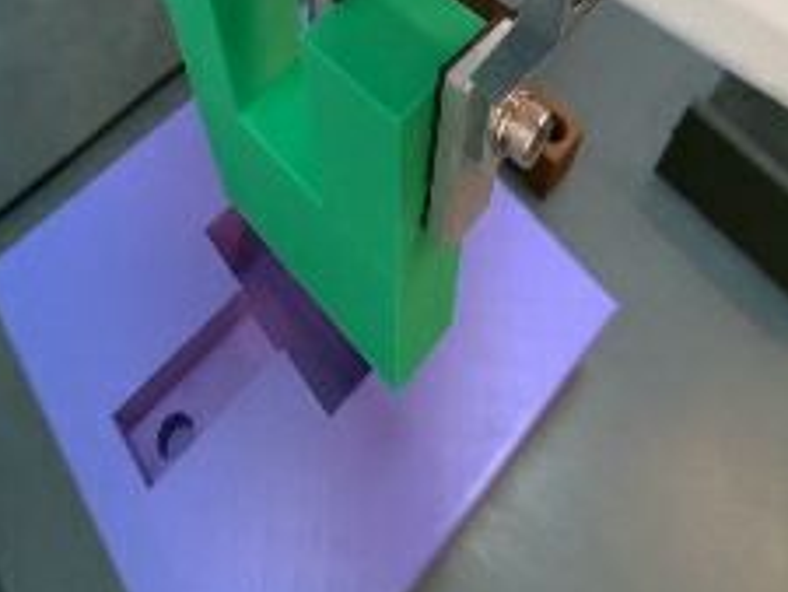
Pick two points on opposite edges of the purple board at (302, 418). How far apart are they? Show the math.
Real size ≈ 23.8 cm
Edges: (45, 222), (452, 532)
Size in the image = √((452 - 45)² + (532 - 222)²) = 512 px
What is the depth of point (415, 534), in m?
0.229
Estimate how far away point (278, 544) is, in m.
0.228
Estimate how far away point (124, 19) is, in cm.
37.5
